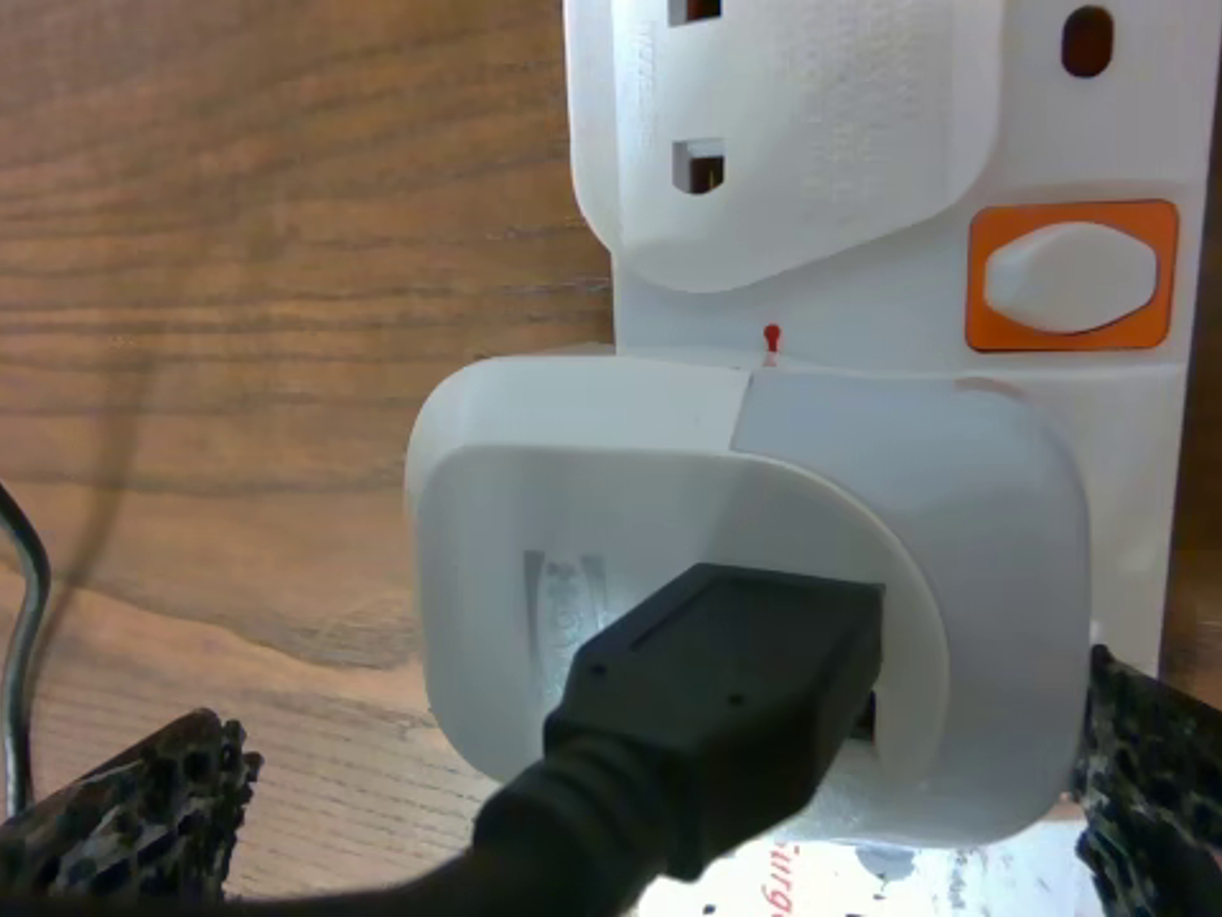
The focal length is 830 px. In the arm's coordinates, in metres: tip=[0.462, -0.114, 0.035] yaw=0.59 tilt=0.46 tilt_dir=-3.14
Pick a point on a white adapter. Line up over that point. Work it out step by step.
White adapter: at (889, 177)
Where the gripper would land: (724, 619)
Gap right in the image ≈ 0.025 m
Gap up in the image ≈ 0.064 m
Image right, in the arm's axes = (cos(yaw), sin(yaw)) = (cos(0.59), sin(0.59)) = (0.831, 0.556)
Image up, in the arm's axes = (-sin(yaw), cos(yaw)) = (-0.556, 0.831)
Move = gap right * image right + gap up * image up = 0.025 * (0.831, 0.556) + 0.064 * (-0.556, 0.831) = (-0.015, 0.067) m
Goal = tip + move = (0.462, -0.114) + (-0.015, 0.067) = (0.447, -0.047) m
Distance to move = sqrt((-0.015)^2 + 0.067^2) = 0.069 m
Already lined up (within 0.02 m)? 0.069 >= 0.02, so no
